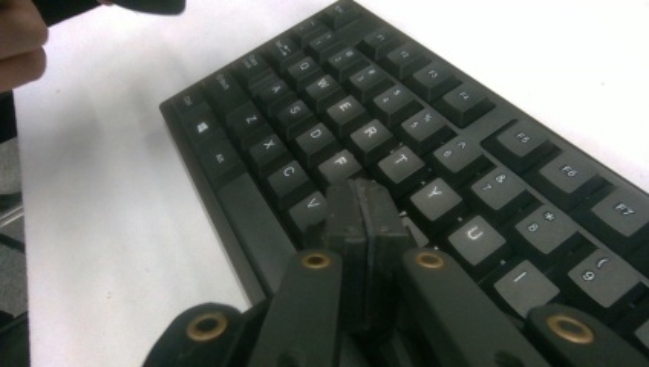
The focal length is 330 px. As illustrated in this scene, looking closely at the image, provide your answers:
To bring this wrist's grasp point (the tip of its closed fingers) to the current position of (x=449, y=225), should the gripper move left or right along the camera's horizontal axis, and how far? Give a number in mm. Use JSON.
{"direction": "right", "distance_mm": 33}

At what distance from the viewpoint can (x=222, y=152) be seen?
0.491ft

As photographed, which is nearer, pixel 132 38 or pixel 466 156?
pixel 466 156

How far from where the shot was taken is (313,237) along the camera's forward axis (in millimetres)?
95

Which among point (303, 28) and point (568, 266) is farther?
point (303, 28)

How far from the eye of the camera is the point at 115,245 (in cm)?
15.6

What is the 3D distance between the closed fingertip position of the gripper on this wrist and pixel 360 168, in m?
0.021

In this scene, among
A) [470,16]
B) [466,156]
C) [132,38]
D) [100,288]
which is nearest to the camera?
[466,156]

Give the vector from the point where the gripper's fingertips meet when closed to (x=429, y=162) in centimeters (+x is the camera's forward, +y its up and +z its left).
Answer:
(1.5, 1.4, -3.2)

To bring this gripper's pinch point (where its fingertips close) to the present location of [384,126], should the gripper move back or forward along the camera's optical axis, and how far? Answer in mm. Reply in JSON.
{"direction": "forward", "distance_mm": 29}

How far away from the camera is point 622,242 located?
9.9cm

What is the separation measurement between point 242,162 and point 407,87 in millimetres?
82

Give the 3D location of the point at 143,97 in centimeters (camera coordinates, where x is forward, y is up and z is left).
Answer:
(21.0, 5.5, 11.5)

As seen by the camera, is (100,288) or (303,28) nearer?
(100,288)

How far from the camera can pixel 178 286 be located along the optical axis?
139 mm

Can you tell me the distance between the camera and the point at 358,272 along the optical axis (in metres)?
0.075

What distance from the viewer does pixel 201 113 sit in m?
0.166

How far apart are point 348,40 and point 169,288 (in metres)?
0.148

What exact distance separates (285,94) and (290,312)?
0.124 m

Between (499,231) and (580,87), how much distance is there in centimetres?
10.1

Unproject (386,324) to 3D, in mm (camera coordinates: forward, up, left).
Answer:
(78, -33, -15)

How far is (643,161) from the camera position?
0.134 meters

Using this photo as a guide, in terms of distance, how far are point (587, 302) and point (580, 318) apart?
0.172 feet

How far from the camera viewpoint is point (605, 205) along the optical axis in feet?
0.340

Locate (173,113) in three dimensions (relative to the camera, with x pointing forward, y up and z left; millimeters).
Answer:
(173, 36, 78)

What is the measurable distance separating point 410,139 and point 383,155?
0.041 ft

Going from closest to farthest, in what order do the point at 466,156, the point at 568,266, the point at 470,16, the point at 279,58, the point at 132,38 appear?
the point at 568,266 < the point at 466,156 < the point at 279,58 < the point at 470,16 < the point at 132,38
